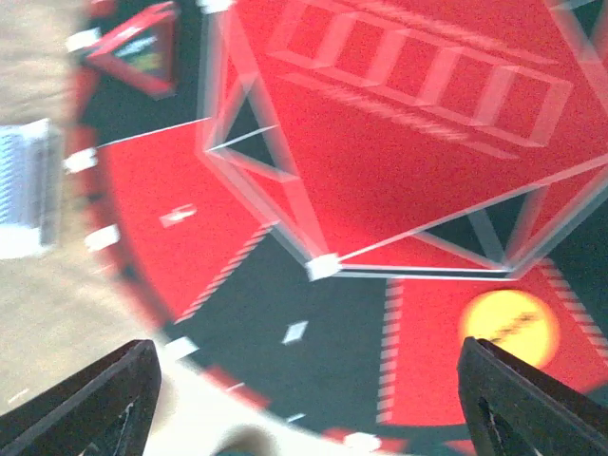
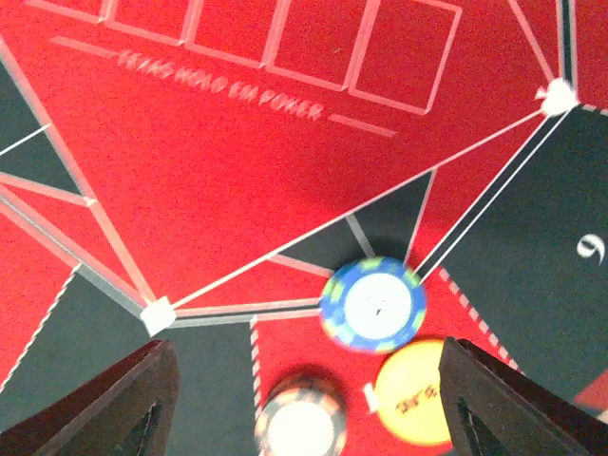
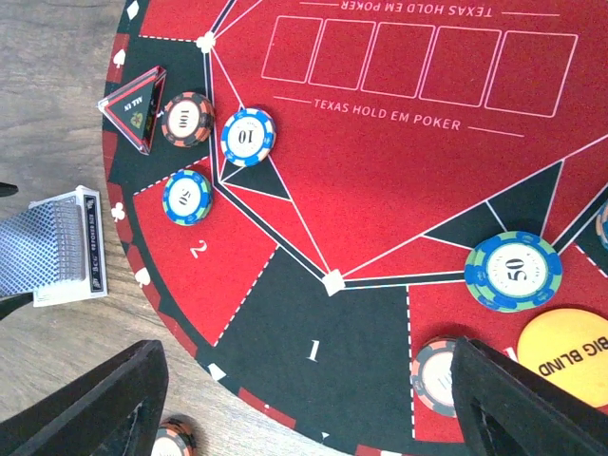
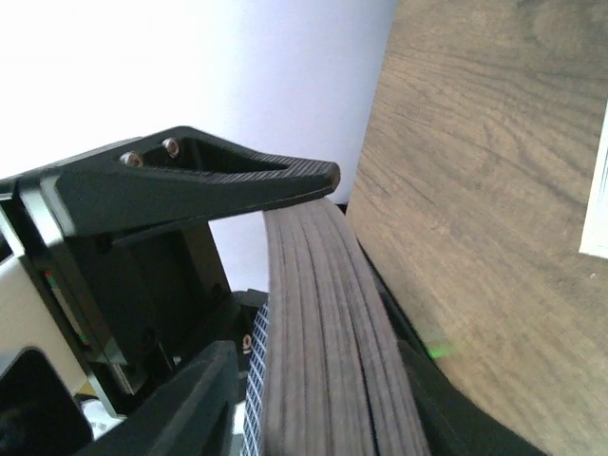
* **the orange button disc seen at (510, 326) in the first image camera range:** 22 centimetres
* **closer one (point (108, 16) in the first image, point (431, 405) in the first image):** Point (431, 405) in the first image
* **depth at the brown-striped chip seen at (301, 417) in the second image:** 16 centimetres
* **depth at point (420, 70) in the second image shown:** 16 centimetres
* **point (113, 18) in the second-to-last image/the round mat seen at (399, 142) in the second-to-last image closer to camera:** The round mat seen at (399, 142) in the second-to-last image
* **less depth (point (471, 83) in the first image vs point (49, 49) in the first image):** Point (471, 83) in the first image
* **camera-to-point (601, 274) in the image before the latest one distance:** 19 centimetres
